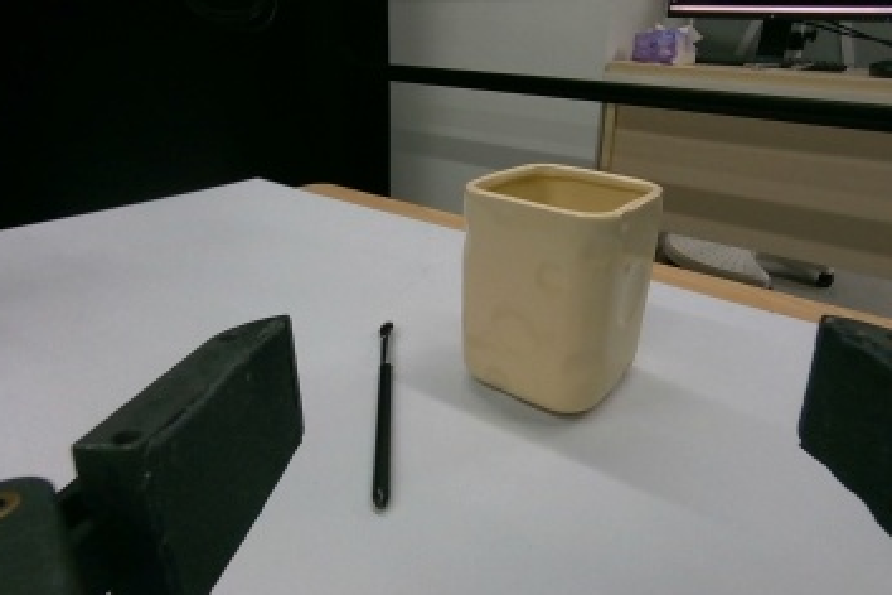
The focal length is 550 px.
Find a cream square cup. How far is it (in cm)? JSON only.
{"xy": [563, 220], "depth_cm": 23.1}
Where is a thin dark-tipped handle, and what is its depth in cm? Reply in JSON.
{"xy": [381, 477], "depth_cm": 23.3}
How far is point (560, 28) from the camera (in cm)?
141.0
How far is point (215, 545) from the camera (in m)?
0.07
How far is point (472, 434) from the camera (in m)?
0.27
